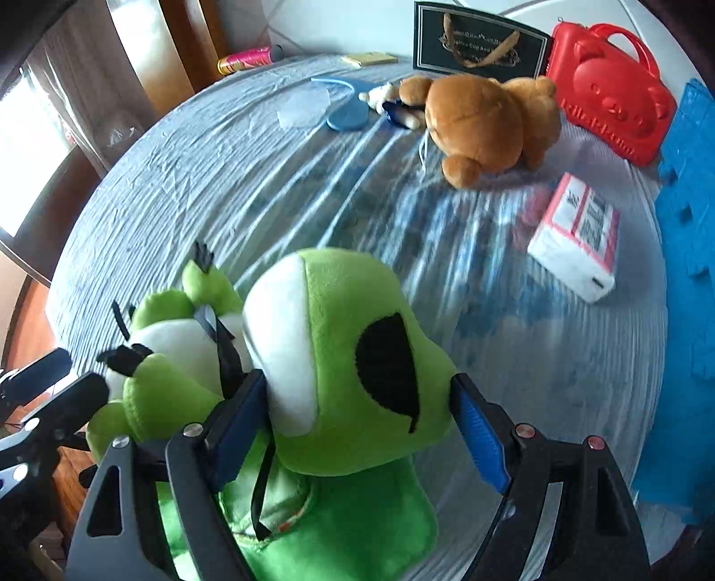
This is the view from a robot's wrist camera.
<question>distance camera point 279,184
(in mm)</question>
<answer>276mm.</answer>
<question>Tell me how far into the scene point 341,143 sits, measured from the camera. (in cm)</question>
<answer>30.1cm.</answer>
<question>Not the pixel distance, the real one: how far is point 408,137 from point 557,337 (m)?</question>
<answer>0.281m.</answer>
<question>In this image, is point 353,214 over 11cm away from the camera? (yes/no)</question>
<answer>Yes.</answer>
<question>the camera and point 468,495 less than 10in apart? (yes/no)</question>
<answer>Yes.</answer>
